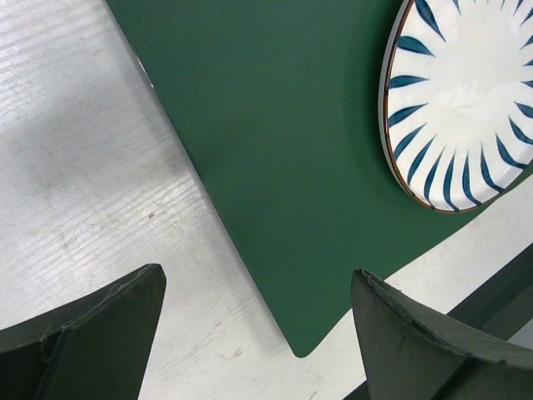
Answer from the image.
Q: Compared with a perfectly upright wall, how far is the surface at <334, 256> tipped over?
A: About 89°.
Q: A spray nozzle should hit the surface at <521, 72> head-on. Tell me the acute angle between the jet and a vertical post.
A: About 4°.
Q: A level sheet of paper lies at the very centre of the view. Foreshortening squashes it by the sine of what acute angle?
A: About 58°.
